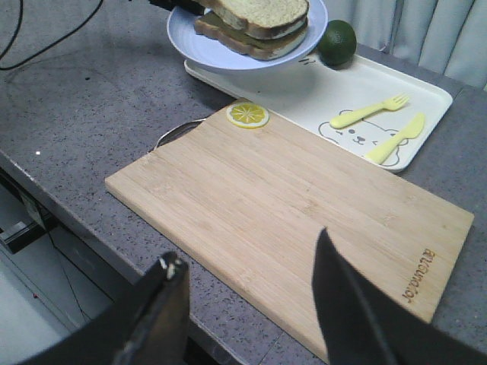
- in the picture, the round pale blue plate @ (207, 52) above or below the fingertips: above
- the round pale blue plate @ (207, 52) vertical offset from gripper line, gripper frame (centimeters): 4.5 up
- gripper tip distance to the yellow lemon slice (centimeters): 40.0
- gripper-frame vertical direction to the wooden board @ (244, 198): down
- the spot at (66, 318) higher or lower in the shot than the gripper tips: lower
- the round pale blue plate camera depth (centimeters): 51.5
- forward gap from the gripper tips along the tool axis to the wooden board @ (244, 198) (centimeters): 26.5
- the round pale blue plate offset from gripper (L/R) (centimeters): 5.3 left
